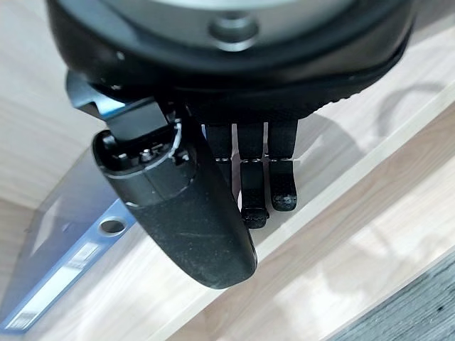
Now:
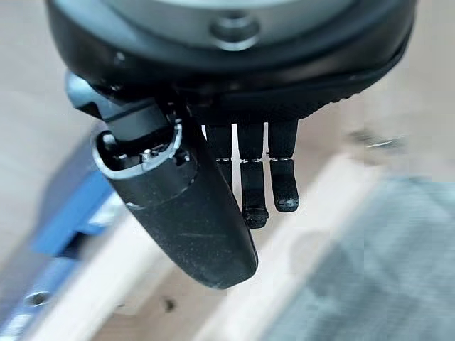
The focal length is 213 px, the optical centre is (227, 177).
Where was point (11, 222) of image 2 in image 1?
[49, 125]
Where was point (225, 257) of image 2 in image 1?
on the gripper
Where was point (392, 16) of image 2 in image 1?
on the gripper
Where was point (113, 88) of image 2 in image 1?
on the gripper
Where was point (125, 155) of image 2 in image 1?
on the gripper
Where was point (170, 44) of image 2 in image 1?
on the gripper
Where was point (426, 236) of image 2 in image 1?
out of view
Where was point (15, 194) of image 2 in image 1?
[54, 85]
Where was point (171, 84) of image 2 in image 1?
on the gripper
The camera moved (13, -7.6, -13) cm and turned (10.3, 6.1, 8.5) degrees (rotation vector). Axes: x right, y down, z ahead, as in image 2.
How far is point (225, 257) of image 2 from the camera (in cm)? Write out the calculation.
Match in image 1: it moves with the camera, so can't triangulate
Estimated depth ≈ 7.5 cm
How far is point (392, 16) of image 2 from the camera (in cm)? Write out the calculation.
Match in image 1: it moves with the camera, so can't triangulate
Estimated depth ≈ 4.3 cm
